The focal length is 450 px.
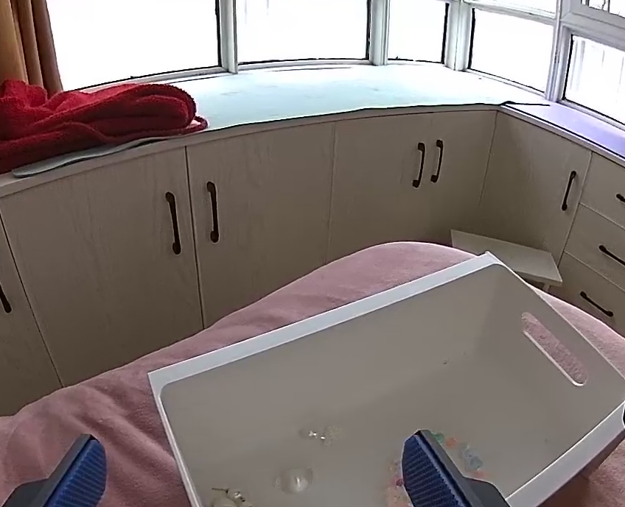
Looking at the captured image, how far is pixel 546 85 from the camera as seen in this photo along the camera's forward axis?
1.714 meters

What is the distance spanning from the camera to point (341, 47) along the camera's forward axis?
1.698 metres

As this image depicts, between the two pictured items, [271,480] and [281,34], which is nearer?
[271,480]

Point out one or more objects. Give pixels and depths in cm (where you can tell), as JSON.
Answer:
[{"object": "pastel bead bracelet", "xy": [397, 487]}, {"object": "white plastic bin", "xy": [364, 321], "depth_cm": 30.9}]

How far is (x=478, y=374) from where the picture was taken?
1.259ft

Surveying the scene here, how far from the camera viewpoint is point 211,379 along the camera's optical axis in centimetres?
26.8

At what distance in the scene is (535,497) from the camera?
0.631ft

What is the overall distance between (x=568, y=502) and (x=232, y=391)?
0.909ft

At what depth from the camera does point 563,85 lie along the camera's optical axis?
5.484ft

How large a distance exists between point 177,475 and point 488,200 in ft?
4.682

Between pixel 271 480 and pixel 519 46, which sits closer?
pixel 271 480

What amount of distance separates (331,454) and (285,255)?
767 mm

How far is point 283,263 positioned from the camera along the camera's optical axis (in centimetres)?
107.5

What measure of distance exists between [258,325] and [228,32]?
4.050ft

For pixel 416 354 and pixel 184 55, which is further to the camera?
pixel 184 55

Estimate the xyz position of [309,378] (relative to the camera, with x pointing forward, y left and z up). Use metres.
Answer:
(0.311, 0.001, -0.088)

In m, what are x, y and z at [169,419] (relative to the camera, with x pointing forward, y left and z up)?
(0.258, 0.089, -0.103)

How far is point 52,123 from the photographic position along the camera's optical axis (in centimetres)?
68.9
